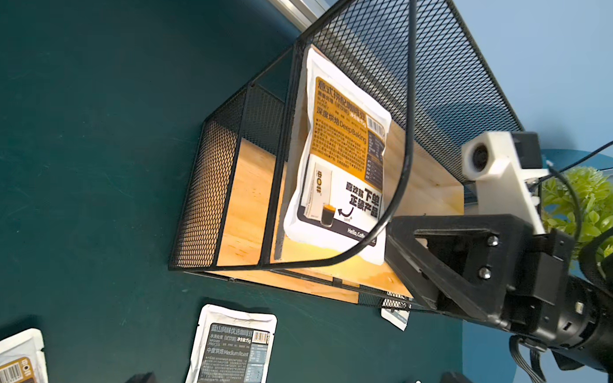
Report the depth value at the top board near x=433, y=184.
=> roughly 0.320 metres
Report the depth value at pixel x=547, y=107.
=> roughly 0.532 metres
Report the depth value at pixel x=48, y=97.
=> roughly 0.241 metres
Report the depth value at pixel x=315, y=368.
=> roughly 0.392 metres
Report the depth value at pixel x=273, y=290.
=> roughly 0.362 metres
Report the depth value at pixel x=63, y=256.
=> roughly 0.232 metres
